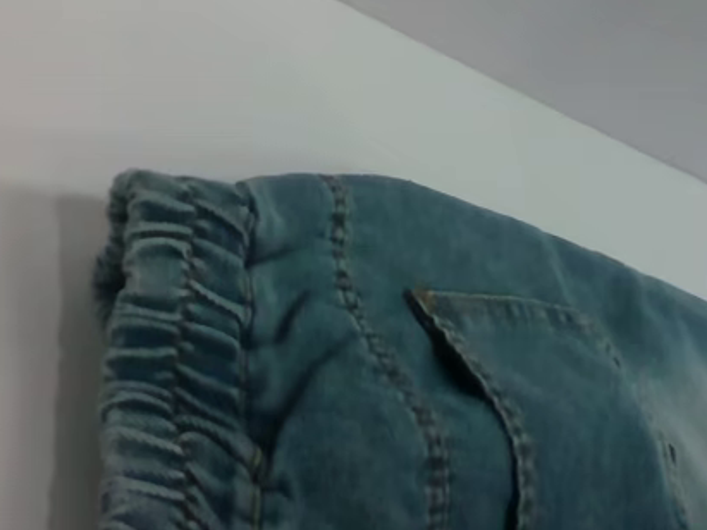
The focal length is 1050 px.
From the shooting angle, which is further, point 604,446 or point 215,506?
point 604,446

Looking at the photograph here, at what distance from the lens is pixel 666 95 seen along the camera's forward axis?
54.7 centimetres

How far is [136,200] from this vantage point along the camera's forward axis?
0.257 meters

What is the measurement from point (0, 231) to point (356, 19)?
22.7 centimetres

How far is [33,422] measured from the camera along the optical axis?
0.804 ft

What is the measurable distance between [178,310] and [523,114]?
304 millimetres

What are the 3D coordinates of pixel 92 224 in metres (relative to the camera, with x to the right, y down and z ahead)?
(-0.072, -0.011, 0.288)

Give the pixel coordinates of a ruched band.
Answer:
(174, 405)

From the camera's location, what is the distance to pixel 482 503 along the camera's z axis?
291 millimetres

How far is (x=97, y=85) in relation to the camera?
0.319 meters

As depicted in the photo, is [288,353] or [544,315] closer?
[288,353]

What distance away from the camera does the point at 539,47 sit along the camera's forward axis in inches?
19.55

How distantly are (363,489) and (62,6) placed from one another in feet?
0.583

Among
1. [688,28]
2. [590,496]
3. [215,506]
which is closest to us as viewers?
[215,506]

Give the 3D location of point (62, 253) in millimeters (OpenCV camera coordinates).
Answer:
(-76, -3, 277)

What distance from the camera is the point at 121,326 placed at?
0.241 meters

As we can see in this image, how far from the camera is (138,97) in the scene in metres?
0.329

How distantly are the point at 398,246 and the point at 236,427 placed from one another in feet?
0.359
